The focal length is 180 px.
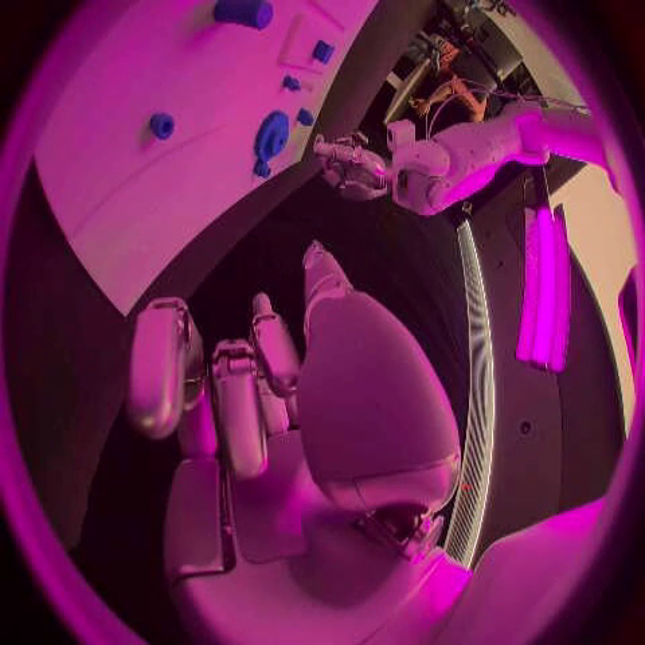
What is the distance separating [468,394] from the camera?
1.040 meters

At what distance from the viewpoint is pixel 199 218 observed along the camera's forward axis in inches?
7.15

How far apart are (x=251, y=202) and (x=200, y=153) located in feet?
0.589

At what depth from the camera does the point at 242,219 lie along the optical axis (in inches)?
11.91

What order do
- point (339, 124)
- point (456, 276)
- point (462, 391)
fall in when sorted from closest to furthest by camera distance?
point (339, 124)
point (462, 391)
point (456, 276)

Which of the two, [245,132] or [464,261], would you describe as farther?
[464,261]

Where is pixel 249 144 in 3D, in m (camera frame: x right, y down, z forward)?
(-0.087, -0.180, 0.175)

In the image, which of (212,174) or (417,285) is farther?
(417,285)

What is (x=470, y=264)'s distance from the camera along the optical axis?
62.08 inches

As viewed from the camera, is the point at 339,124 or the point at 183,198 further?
the point at 339,124

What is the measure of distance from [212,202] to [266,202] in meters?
0.186

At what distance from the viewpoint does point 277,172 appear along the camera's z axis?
0.296m

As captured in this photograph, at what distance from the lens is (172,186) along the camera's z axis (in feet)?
0.377

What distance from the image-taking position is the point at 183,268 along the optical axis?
8.32 inches

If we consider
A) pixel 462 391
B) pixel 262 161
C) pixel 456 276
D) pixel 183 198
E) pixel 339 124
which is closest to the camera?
pixel 183 198

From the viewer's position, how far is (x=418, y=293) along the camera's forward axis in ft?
3.442

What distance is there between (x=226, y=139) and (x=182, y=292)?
195 millimetres

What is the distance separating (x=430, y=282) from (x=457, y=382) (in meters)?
0.603

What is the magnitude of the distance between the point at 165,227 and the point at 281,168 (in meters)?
0.245

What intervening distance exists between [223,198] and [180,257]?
0.283 ft

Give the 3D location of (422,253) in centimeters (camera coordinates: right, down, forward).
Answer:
(81.3, -43.3, 123.5)

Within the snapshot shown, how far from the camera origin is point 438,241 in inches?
58.59

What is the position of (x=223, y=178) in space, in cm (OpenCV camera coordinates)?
(-11.7, -14.3, 17.7)
